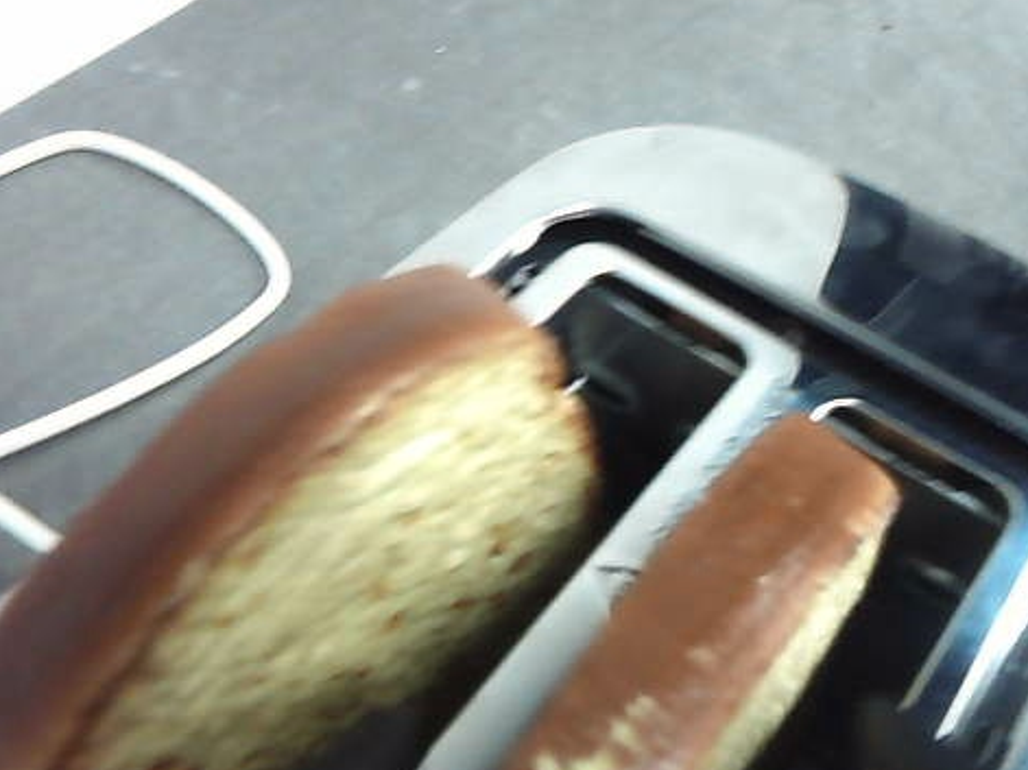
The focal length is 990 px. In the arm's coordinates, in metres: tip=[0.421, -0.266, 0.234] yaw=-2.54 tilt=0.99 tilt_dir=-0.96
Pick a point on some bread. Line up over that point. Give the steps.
Bread: at (679, 686)
Spot straight below the gripper: (648, 727)
Offset right in the picture ≈ 0.003 m
Offset up in the picture ≈ -0.004 m
Picture right, in the arm's axes = (cos(yaw), sin(yaw)) = (cos(-2.54), sin(-2.54)) = (-0.824, -0.566)
Picture up, in the arm's axes = (-sin(yaw), cos(yaw)) = (0.566, -0.824)
Move = offset right · picture right + offset up · picture up = 0.003 · (-0.824, -0.566) + (-0.004) · (0.566, -0.824) = (-0.005, 0.002) m
Target = tip + move = (0.421, -0.266) + (-0.005, 0.002) = (0.416, -0.264) m
Distance to move = √((-0.005)² + 0.002²) = 0.005 m
Already lined up (within 0.02 m)? 0.005 < 0.02, so yes
